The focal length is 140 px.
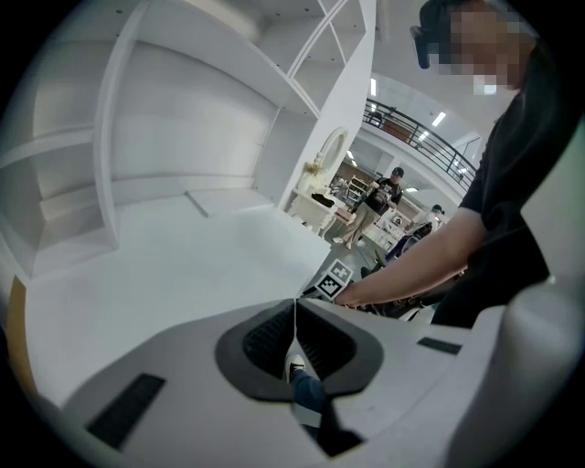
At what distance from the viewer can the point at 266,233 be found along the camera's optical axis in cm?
53.4

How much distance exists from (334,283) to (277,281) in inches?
6.16

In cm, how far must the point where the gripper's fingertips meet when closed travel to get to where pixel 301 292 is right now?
30.2

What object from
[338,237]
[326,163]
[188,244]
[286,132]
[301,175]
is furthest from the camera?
[338,237]

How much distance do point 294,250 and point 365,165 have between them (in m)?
4.880

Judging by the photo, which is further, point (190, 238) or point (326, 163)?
point (326, 163)

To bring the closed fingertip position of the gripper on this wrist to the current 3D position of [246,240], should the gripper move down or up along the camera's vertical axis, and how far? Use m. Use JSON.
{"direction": "up", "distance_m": 0.031}

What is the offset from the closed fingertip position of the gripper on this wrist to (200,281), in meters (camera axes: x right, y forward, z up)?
(-0.218, 0.161, -0.056)

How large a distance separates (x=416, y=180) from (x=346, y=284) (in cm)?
515.2

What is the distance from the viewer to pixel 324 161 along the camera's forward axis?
166.4cm

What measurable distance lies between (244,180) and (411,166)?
4.268 metres

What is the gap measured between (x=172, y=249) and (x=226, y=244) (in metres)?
0.152

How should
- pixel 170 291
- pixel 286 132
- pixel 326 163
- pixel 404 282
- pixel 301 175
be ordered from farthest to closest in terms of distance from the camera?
pixel 326 163, pixel 301 175, pixel 286 132, pixel 404 282, pixel 170 291

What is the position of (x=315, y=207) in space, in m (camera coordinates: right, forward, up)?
(0.219, 1.297, 0.263)

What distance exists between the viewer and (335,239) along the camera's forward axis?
2546mm

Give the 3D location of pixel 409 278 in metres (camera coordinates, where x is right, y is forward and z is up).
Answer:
(0.261, 0.245, -0.098)

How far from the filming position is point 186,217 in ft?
1.299

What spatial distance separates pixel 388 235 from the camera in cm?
356.4

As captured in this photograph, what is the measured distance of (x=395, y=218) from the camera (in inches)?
139.40

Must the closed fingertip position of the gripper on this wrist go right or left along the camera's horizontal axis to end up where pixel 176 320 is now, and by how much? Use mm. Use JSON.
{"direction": "left", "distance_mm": 224}

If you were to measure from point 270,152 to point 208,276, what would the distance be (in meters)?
0.686

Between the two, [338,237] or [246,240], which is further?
[338,237]

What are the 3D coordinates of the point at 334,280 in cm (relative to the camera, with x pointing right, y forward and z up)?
(11.0, 35.0, -12.3)

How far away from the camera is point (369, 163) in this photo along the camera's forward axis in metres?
3.905

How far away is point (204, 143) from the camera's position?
436 mm

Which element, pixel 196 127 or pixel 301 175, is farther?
pixel 301 175

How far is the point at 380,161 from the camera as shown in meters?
3.576
